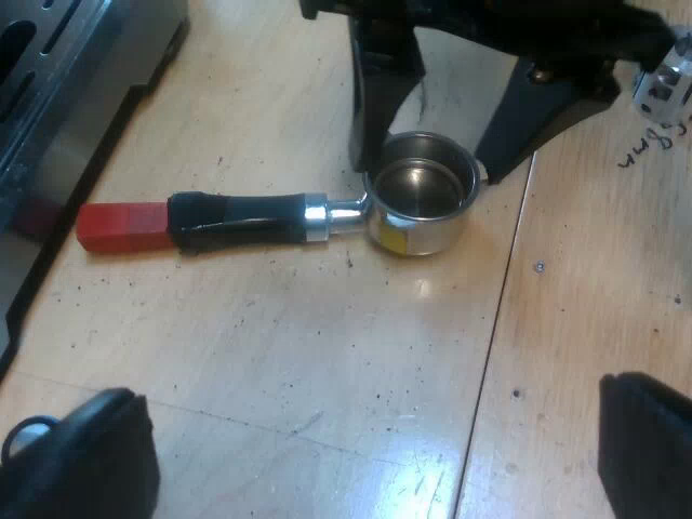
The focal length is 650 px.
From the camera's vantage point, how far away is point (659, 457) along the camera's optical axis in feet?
0.321

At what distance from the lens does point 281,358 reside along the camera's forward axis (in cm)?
32.8

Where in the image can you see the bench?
[324,357]

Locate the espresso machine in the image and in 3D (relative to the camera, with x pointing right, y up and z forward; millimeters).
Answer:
(49, 97), at (-157, 92, 340)

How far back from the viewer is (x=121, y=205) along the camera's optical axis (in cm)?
34.5

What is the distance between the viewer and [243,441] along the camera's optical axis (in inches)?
12.20

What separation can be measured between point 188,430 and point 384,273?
0.126 meters

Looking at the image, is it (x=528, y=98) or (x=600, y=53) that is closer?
(x=600, y=53)

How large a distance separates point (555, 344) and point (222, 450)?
16.9cm

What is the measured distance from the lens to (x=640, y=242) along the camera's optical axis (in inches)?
13.72

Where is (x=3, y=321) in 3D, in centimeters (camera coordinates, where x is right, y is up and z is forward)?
(-16.7, -2.2, 31.6)

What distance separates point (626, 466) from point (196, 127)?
1.135ft

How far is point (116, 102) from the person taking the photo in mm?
374

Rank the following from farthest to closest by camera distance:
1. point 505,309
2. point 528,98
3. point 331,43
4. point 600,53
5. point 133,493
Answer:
point 331,43 > point 505,309 > point 528,98 > point 600,53 > point 133,493

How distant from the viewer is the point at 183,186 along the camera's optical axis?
380 mm

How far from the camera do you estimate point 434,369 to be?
0.322m

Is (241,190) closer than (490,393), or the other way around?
(490,393)

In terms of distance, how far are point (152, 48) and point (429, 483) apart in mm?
296

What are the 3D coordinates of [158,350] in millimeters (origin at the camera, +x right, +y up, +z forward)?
(-99, -38, 333)
